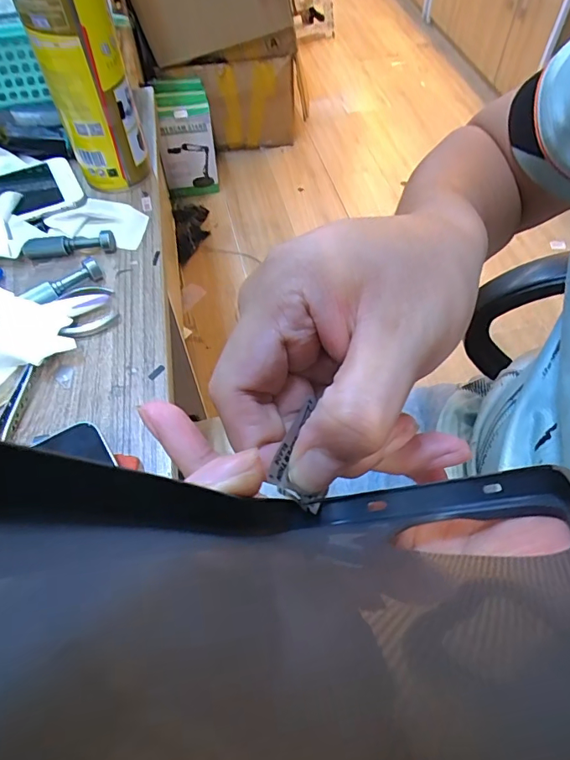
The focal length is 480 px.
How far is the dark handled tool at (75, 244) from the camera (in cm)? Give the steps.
Opposite edges: (21, 250), (116, 241)
Real size across the line of sight ~ 8.0 cm
Size in the image = sqrt((116 - 21)**2 + (250 - 241)**2) = 95 px
Depth = focal length * real size / size in the image = 480 * 8.0 / 95 = 40.4 cm
